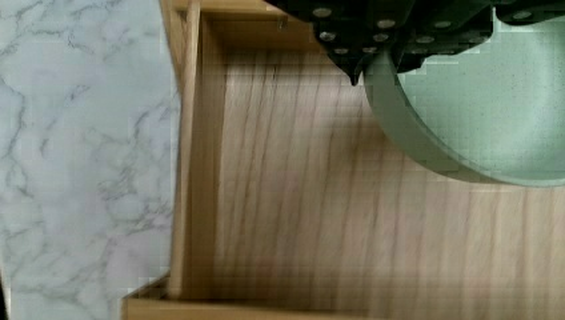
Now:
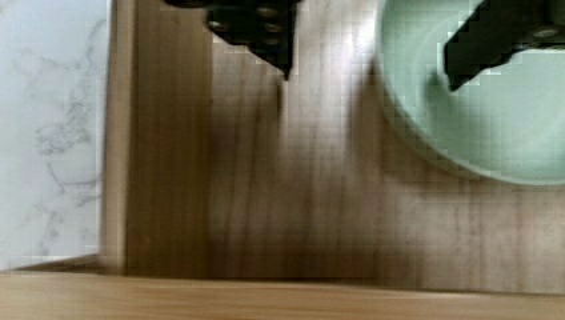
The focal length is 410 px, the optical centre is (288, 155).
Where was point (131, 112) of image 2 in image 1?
[184, 223]
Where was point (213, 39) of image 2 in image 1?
[221, 145]
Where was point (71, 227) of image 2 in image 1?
[122, 249]
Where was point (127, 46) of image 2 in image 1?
[184, 190]
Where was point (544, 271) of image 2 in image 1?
[401, 297]
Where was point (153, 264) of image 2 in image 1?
[189, 292]
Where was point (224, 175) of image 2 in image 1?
[224, 230]
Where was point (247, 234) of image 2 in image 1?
[236, 266]
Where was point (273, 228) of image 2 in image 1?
[252, 263]
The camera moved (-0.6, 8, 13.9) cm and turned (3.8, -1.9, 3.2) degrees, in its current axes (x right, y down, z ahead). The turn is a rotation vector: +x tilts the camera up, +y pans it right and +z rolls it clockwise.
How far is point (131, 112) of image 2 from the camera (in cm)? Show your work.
Same point in image 1: (184, 223)
Lens distortion: small
Without the rotation = (184, 223) rotated by (-3.8, 1.9, -3.2) degrees = (202, 256)
Parallax in y = 256 - 112 = 144 px
Pixels from centre = 256 - 155 = 101 px
Depth = (focal length * move down - pixels from centre * move ahead) / parallax = (410 * 8 - 101 * 13.9) / 144 = (3280 - 1403.9) / 144 = 1876.1 / 144 = 13.0 cm
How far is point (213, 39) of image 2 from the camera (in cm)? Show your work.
Same point in image 1: (221, 145)
Lens distortion: small
Without the rotation = (221, 145) rotated by (-3.8, 1.9, -3.2) degrees = (235, 176)
Parallax in y = 176 - 39 = 137 px
Pixels from centre = 176 - 155 = 21 px
Depth = (focal length * move down - pixels from centre * move ahead) / parallax = (410 * 8 - 21 * 13.9) / 137 = (3280 - 291.9) / 137 = 2988.1 / 137 = 21.8 cm
